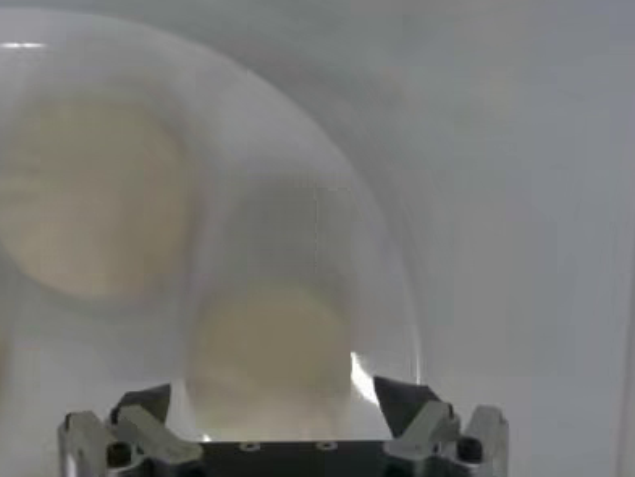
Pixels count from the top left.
Camera distance of the point at (538, 384)?
The point at (538, 384) sits about 34.4cm away.
The point at (480, 232): less than 15cm from camera? Yes or no?
no
At what distance from the camera does the point at (121, 456) appear?
Around 14.1cm.
